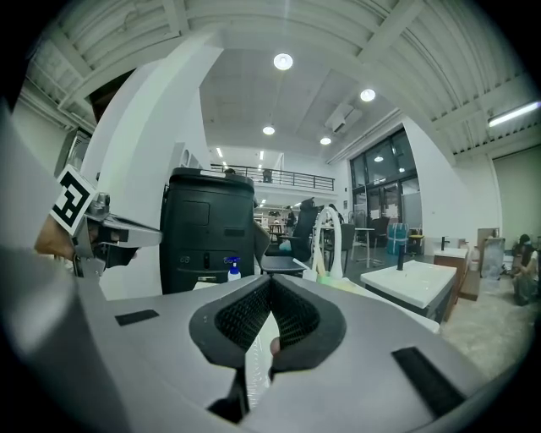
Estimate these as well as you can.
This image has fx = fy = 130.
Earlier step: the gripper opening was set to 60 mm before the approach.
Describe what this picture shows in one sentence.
A fisheye view over a gripper's dark textured fingers shows a large, bright indoor space with a big black container, a white basin counter, round ceiling lights and an upper level with a railing.

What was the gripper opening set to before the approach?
60 mm

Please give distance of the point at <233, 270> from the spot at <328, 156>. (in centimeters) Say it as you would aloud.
seven hundred seventy-six centimetres

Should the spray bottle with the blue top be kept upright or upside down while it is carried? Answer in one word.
Upright

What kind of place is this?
A large indoor workspace

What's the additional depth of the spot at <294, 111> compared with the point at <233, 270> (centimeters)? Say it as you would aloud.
three hundred eighty-eight centimetres

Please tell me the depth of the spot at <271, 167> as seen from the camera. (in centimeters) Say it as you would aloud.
six hundred sixty-seven centimetres

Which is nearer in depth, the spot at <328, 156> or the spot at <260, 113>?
the spot at <260, 113>

